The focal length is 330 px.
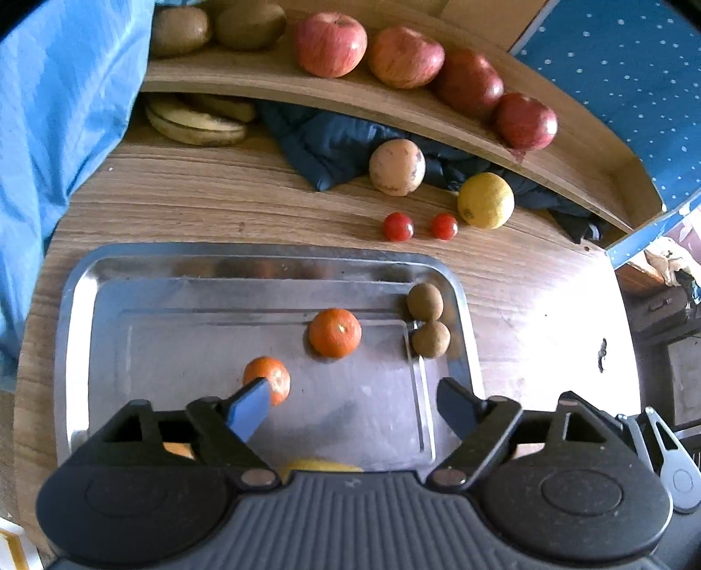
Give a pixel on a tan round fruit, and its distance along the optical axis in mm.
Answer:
(397, 167), 253 mm

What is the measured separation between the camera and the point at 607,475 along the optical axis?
0.149 feet

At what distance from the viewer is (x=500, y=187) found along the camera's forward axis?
27.2 cm

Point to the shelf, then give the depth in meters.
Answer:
(394, 110), 0.241 meters

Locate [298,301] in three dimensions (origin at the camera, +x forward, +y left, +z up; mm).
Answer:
(226, 38, 1)

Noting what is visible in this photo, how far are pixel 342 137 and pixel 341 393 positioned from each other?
205 mm

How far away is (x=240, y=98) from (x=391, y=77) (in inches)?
5.46

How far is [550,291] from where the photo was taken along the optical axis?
1.058ft

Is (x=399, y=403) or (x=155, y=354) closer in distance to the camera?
(x=155, y=354)

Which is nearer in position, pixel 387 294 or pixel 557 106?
pixel 387 294

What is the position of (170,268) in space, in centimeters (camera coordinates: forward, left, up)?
(19.7, 12.6, 2.5)

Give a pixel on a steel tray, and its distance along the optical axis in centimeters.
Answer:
(175,272), 20.1 centimeters

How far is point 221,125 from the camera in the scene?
234 millimetres

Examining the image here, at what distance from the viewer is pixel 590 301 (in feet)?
1.143

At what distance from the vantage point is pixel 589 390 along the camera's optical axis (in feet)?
0.973

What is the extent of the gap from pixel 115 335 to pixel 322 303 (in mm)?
151

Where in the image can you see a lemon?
(485, 201)

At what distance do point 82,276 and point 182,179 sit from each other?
11.6cm

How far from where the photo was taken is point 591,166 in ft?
1.174

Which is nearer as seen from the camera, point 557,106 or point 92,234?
point 92,234

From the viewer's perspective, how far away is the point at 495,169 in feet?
1.006
